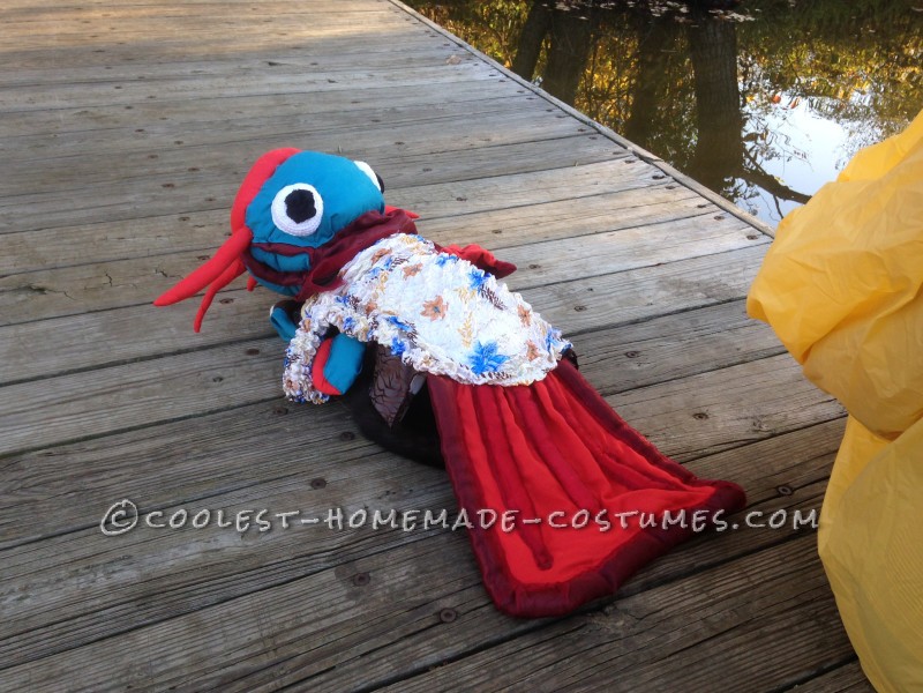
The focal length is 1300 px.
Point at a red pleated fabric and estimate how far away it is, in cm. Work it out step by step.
Pixel: (564, 487)
Edge pixels: (437, 423), (673, 545)
Size in the image = √((673 - 437)² + (545 - 423)²) = 266 px
Actual size ≈ 39.3 cm
Depth = focal length × actual size / size in the image = 1300 × 39.3 / 266 = 192.1 cm
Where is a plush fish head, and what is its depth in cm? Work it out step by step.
Pixel: (283, 221)
Edge pixels: (156, 304), (364, 163)
Size in the image = √((364 - 156)² + (304 - 163)²) = 251 px
Actual size ≈ 41.4 cm
Depth = focal length × actual size / size in the image = 1300 × 41.4 / 251 = 214.4 cm
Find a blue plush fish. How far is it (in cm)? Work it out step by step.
Pixel: (459, 380)
Edge pixels: (247, 181), (648, 560)
Size in the image = √((648 - 247)² + (560 - 181)²) = 552 px
Actual size ≈ 86.4 cm
Depth = focal length × actual size / size in the image = 1300 × 86.4 / 552 = 203.5 cm
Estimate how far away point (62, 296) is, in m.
2.416
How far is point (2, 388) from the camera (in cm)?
215.6
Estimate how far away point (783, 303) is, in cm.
172.6
